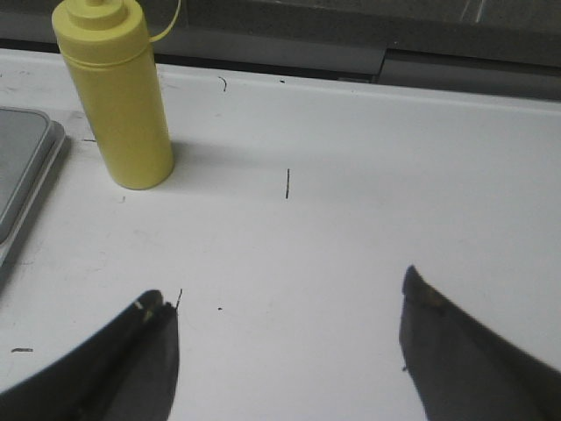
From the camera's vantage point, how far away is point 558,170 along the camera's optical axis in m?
0.47

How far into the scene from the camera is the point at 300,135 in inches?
18.64

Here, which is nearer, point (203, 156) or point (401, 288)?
point (401, 288)

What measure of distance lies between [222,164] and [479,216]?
0.26 m

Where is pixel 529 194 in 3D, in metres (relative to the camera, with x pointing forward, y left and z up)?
(0.448, -0.259, 0.006)

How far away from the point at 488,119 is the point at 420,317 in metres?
0.48

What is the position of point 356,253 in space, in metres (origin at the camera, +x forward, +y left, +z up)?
(0.392, -0.071, -0.048)

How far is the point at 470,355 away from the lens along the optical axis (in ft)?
0.26

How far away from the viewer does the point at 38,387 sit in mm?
70

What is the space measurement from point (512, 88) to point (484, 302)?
300 millimetres

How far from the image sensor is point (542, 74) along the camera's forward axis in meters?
0.52

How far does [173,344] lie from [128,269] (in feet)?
0.90

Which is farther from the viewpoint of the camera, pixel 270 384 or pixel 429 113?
pixel 429 113

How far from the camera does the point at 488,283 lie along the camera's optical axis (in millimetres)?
383

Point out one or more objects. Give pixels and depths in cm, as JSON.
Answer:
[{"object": "bottle", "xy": [118, 100], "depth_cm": 32.0}]

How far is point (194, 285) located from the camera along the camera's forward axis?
362 millimetres

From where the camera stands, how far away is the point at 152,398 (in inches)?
3.82

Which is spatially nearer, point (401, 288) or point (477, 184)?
point (401, 288)
